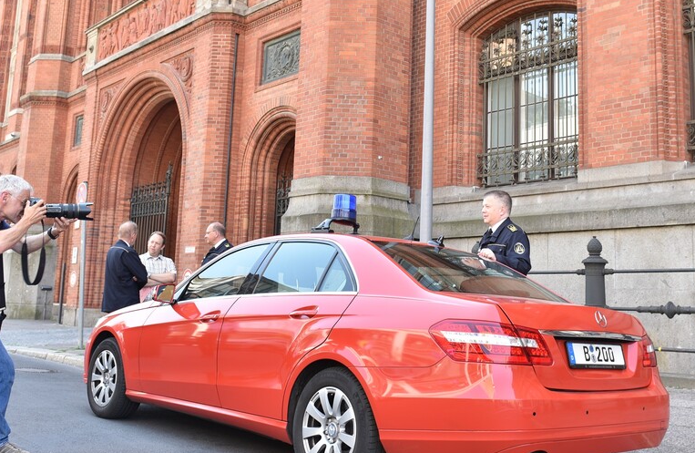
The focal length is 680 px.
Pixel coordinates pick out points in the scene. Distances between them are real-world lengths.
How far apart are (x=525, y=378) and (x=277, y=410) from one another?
5.31 feet

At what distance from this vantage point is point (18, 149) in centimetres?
2473

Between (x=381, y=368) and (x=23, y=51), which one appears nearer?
(x=381, y=368)

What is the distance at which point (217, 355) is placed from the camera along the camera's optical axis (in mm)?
4693

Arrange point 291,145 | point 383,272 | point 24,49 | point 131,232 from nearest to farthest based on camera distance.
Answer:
point 383,272 < point 131,232 < point 291,145 < point 24,49

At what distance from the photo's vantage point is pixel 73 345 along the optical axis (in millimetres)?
13020

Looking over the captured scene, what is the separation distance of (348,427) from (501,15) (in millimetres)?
9689

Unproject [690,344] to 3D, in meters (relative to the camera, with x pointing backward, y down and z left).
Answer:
(-8.35, 1.48, -4.30)

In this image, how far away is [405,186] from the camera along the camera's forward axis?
12.1 m

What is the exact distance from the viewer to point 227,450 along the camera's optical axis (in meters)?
4.85

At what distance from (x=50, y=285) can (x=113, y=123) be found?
669 centimetres

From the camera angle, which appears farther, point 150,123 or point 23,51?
point 23,51

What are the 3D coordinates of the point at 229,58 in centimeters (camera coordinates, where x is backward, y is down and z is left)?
(-1514, -368, 258)

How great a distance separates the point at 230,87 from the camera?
1504 cm

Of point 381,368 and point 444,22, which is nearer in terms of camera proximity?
point 381,368

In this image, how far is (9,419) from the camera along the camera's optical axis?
570 centimetres

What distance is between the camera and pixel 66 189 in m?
22.4

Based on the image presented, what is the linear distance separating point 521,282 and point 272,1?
38.4 feet

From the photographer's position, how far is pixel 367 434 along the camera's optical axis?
356 centimetres

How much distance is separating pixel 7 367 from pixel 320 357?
219cm

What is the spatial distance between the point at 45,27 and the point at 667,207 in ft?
68.5

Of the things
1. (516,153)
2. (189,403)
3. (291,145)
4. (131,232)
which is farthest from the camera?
(291,145)

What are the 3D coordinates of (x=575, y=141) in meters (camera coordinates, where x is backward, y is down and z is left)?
(-10.49, -1.31, -3.53)
